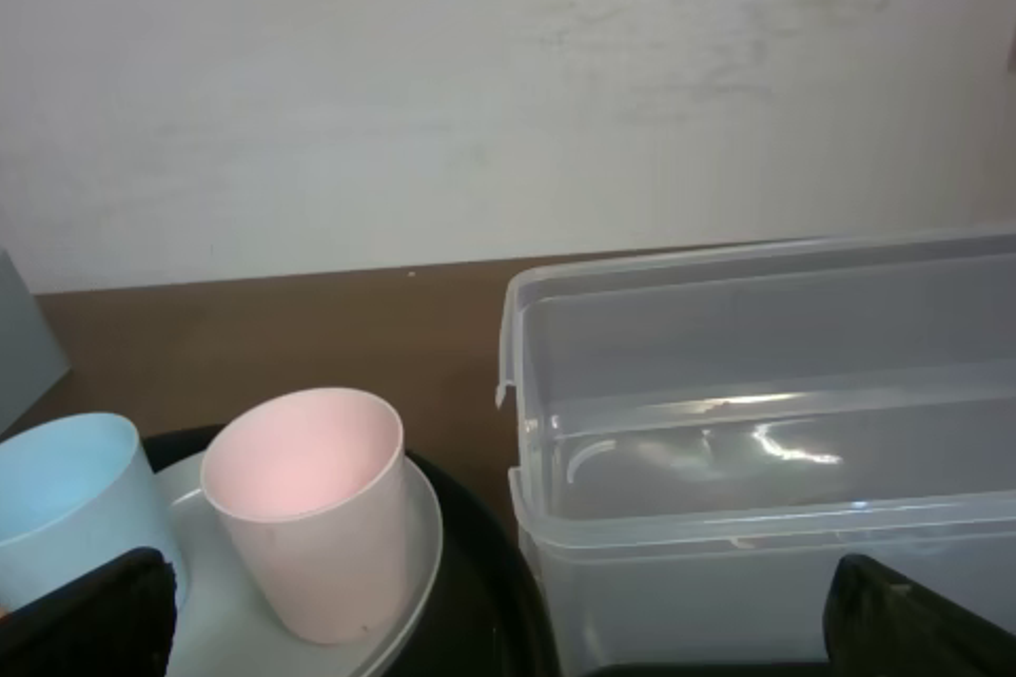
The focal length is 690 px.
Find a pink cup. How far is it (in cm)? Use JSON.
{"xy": [302, 465], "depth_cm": 29.8}
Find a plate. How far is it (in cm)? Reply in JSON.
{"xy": [241, 661], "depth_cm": 28.5}
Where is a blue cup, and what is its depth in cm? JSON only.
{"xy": [64, 528], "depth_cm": 24.3}
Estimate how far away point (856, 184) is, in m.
0.581
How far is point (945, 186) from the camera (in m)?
0.577
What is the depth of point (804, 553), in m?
0.191
